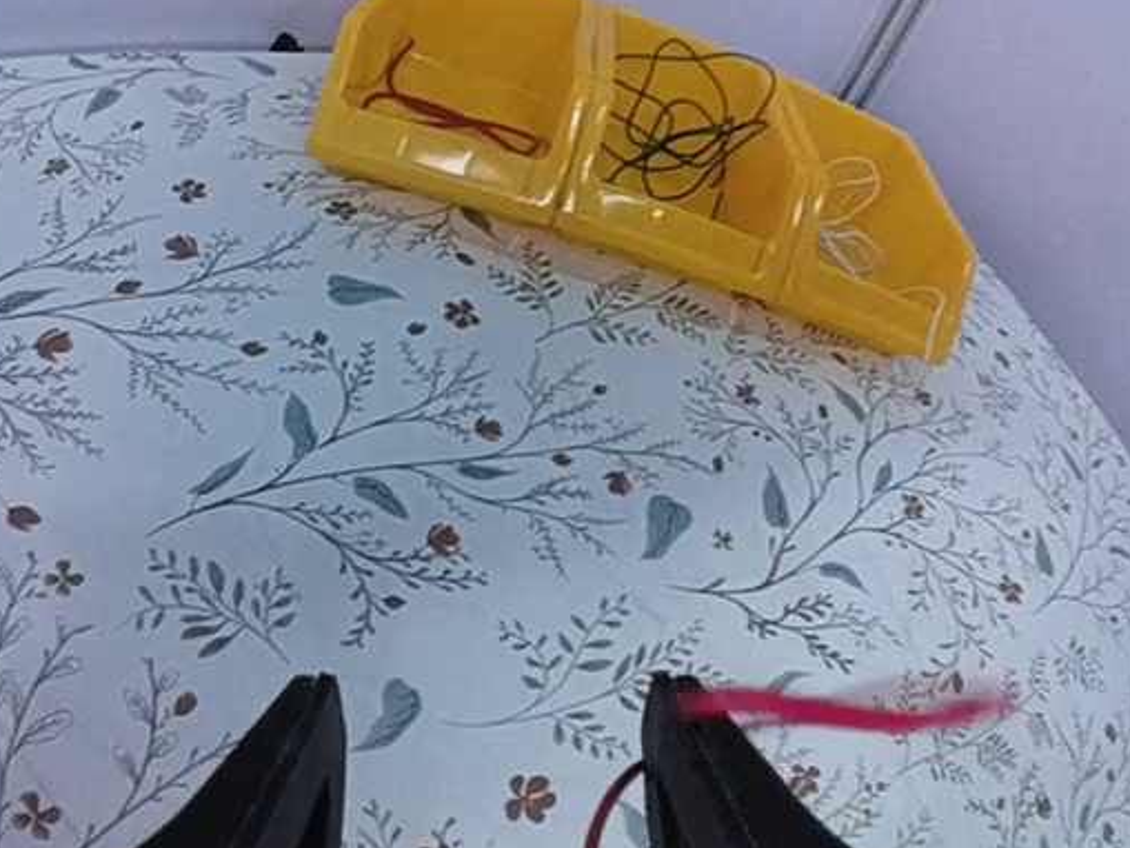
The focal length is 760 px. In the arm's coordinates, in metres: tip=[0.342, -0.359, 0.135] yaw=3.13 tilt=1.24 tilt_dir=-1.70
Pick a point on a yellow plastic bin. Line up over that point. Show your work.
Yellow plastic bin: pixel (882, 260)
Spot straight below the gripper: (353, 814)
Offset right in the image ≈ 0.288 m
Offset up in the image ≈ 0.303 m
Image right, in the arm's axes = (cos(yaw), sin(yaw)) = (cos(3.13), sin(3.13)) = (-1.000, 0.012)
Image up, in the arm's axes = (-sin(yaw), cos(yaw)) = (-0.012, -1.000)
Move = offset right × image right + offset up × image up = 0.288 × (-1.000, 0.012) + 0.303 × (-0.012, -1.000) = (-0.292, -0.300) m
New position = tip + move = (0.342, -0.359) + (-0.292, -0.300) = (0.050, -0.659) m
Length of the move = √((-0.292)² + (-0.300)²) = 0.419 m
Lined up to begin with (within 0.02 m)? 0.419 ≥ 0.02, so no
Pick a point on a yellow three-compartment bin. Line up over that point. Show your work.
Yellow three-compartment bin: pixel (496, 92)
Spot straight below the gripper: (353, 814)
Offset right in the image ≈ 0.040 m
Offset up in the image ≈ 0.405 m
Image right, in the arm's axes = (cos(yaw), sin(yaw)) = (cos(3.13), sin(3.13)) = (-1.000, 0.012)
Image up, in the arm's axes = (-sin(yaw), cos(yaw)) = (-0.012, -1.000)
Move = offset right × image right + offset up × image up = 0.040 × (-1.000, 0.012) + 0.405 × (-0.012, -1.000) = (-0.045, -0.405) m
New position = tip + move = (0.342, -0.359) + (-0.045, -0.405) = (0.297, -0.764) m
Length of the move = √((-0.045)² + (-0.405)²) = 0.407 m
Lined up to begin with (within 0.02 m)? 0.407 ≥ 0.02, so no
